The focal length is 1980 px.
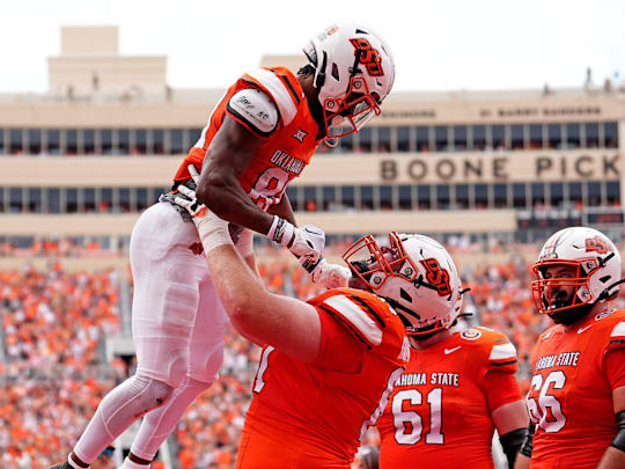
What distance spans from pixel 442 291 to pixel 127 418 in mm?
1770

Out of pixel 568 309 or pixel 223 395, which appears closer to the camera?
pixel 568 309

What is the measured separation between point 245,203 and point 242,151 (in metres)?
0.40

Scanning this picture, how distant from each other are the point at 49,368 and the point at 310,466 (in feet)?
165

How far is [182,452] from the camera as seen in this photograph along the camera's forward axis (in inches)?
1856

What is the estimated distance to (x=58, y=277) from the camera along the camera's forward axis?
247 feet

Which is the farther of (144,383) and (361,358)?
(144,383)

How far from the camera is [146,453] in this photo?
10773mm

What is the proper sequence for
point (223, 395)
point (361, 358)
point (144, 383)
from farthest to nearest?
point (223, 395) → point (144, 383) → point (361, 358)

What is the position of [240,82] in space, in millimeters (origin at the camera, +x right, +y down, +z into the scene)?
(-353, -740, 9663)

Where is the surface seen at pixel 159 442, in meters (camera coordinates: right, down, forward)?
(-0.84, 1.15, 10.91)

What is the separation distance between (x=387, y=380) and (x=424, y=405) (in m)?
2.76

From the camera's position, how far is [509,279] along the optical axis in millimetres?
74018

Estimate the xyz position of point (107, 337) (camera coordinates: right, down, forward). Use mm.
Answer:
(-6605, 3312, 63768)

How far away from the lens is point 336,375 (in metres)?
8.30

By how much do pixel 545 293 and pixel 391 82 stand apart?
5.70 ft

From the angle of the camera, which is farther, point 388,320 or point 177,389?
point 177,389

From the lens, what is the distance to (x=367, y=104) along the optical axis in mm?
10239

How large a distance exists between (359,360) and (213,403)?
144ft

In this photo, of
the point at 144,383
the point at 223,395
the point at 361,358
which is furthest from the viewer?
the point at 223,395

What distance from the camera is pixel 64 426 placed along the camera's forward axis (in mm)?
49385

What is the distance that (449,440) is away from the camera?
37.0 ft

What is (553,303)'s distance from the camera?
1112 centimetres
